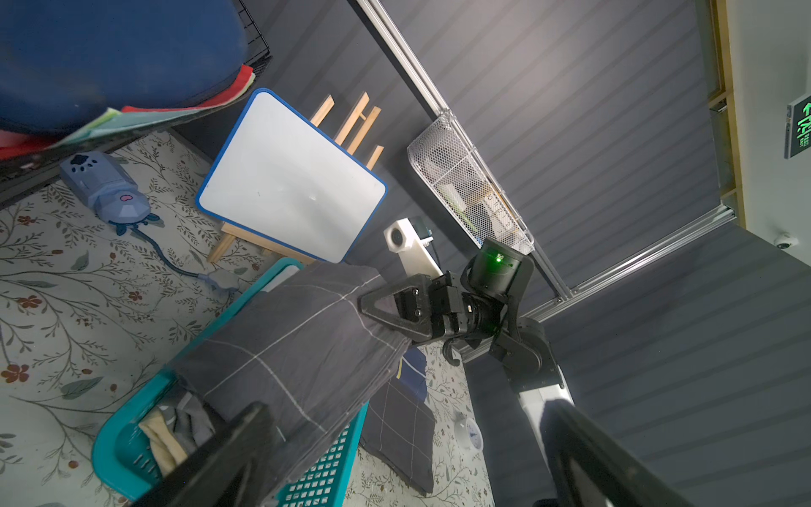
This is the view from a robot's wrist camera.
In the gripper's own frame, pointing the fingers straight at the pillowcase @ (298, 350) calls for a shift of 0.089 metres to the left and 0.088 metres down.
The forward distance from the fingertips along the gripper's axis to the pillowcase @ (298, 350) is 0.116 metres.
